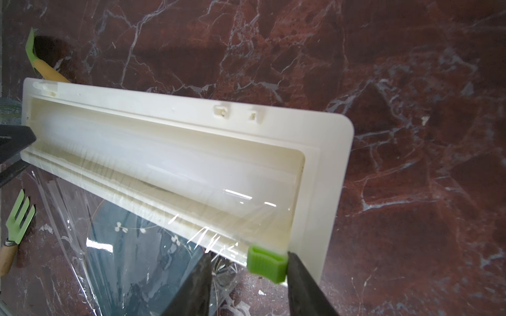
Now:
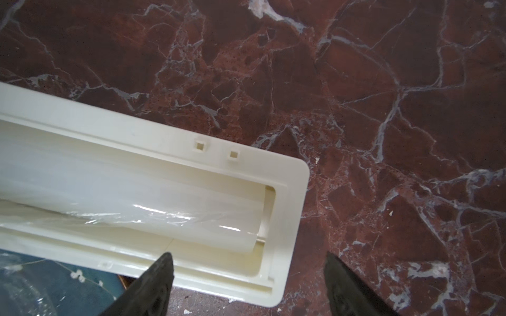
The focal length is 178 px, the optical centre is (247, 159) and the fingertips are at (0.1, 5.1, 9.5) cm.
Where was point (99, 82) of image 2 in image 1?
[180, 84]
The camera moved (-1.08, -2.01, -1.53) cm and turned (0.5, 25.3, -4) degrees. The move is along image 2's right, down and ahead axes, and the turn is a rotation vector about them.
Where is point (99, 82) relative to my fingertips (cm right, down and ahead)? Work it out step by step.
In image 1: (180, 84)
Lens distortion: small
Without the rotation = (180, 84) rotated by (-0.5, -25.3, 4) degrees = (72, 52)
Parallax in y = 52 - 82 = -30 px
Pixels from centre = 52 - 159 = -107 px
Depth = (focal length * move down - pixels from centre * move ahead) / parallax = (178 * (-2.01) - (-107) * (-1.53)) / (-30) = (-357.78 - 163.71) / (-30) = -521.49 / (-30) = 17.4 cm
Right of the camera ≈ -14.5 cm
Down from the camera ≈ -7.0 cm
Offset = (right, down, depth) - fingertips = (-14.5, -7.0, 17.4) - (0.1, 5.1, 9.5) = (-14.6, -12.1, 7.9) cm
If I closed now, would that point be between the fingertips? no
